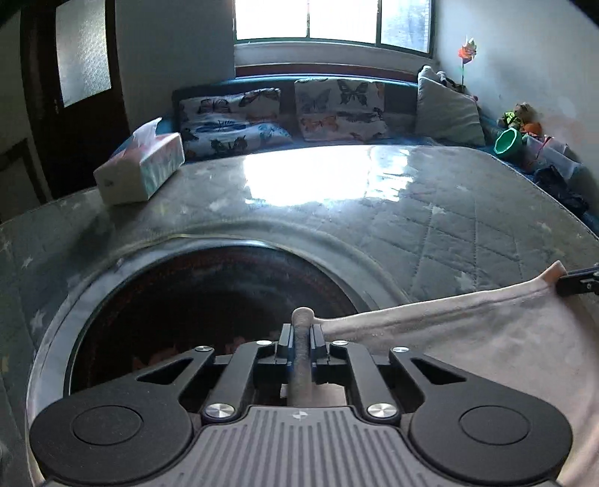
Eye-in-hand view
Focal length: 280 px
- camera depth of the tissue box located at (140, 167) (centimetres): 27.3
- the dark round inset located at (195, 300) depth (centimetres): 19.6
- the pale garment located at (487, 337) depth estimate (centimetres): 15.8
- the spot at (369, 136) distance from viewpoint (centimetres): 158.0
- the spot at (383, 66) depth from viewpoint (centimetres): 208.7
- the spot at (524, 174) distance from viewpoint (centimetres): 124.1
